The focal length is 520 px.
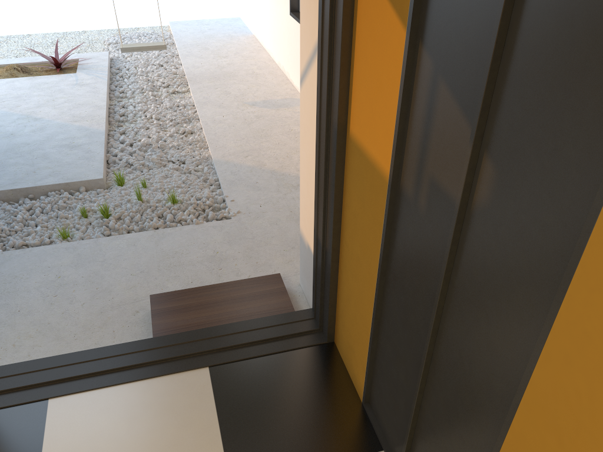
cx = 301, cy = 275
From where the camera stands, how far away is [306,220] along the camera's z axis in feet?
8.40

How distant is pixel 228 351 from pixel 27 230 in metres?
1.90

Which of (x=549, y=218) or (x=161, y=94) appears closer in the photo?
(x=549, y=218)

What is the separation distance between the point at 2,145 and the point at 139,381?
3.08m

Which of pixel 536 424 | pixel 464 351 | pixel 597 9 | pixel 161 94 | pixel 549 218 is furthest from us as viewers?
pixel 161 94

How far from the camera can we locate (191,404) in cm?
214

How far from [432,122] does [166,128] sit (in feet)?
13.1

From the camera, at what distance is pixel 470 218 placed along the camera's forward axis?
1158mm

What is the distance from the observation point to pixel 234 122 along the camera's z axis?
479 centimetres

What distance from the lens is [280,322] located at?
2.51 metres

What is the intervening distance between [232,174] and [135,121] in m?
1.56

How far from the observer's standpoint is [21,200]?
12.2 ft

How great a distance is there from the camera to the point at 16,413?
2103mm

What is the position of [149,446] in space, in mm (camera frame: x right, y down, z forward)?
(-581, 655, 1986)

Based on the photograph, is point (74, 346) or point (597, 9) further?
point (74, 346)

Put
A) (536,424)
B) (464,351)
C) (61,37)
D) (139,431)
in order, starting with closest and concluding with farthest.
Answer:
(536,424)
(464,351)
(139,431)
(61,37)

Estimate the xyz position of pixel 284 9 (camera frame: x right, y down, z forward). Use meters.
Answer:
(-0.17, -2.77, 5.42)

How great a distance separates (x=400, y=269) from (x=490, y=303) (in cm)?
47

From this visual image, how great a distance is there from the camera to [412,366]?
162 cm

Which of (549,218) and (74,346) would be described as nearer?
(549,218)

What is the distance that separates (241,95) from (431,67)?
175 inches

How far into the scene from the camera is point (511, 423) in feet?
3.61

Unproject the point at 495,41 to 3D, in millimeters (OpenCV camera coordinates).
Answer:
(352, -424, 943)
